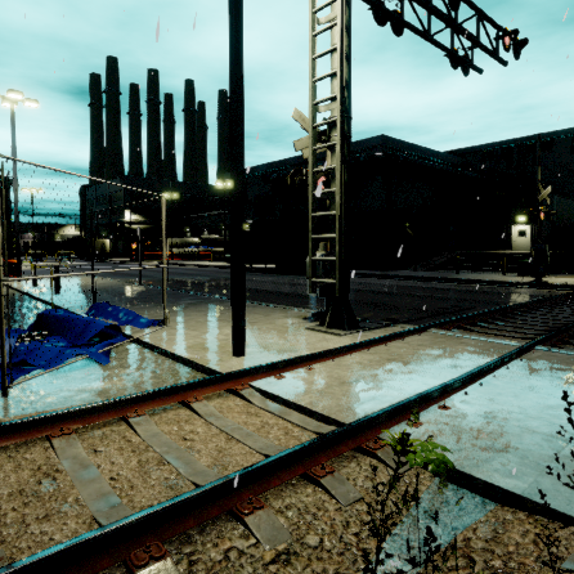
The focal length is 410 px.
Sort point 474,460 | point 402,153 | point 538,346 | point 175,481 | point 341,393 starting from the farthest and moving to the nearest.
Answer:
point 402,153 > point 538,346 > point 341,393 > point 474,460 > point 175,481

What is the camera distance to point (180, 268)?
141 feet

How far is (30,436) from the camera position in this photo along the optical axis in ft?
12.8

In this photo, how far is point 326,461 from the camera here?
3.59m

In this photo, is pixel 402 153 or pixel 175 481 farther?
pixel 402 153

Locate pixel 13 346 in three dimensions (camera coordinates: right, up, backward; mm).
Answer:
(-4523, -988, -6695)

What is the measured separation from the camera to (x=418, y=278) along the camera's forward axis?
26454mm

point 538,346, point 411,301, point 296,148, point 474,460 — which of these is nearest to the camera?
point 474,460

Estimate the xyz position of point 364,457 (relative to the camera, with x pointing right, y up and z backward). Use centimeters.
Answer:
(70, -155, -384)

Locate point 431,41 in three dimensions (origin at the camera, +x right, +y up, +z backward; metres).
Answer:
(4.14, 7.04, -11.72)

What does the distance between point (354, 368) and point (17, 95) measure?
2334cm

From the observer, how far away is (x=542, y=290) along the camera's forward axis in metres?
20.6

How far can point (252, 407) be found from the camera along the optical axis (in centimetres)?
504

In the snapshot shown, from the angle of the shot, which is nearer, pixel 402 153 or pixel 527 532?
pixel 527 532

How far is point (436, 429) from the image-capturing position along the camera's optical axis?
4.26 m

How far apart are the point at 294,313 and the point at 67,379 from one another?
648cm

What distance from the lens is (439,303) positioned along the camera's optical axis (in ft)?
51.9

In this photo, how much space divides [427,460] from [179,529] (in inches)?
79.3

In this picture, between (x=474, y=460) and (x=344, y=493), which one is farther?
(x=474, y=460)

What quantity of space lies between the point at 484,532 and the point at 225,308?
1019 cm

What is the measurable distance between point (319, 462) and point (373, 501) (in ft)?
1.71

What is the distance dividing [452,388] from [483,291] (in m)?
16.4

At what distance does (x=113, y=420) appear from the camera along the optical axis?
449 cm
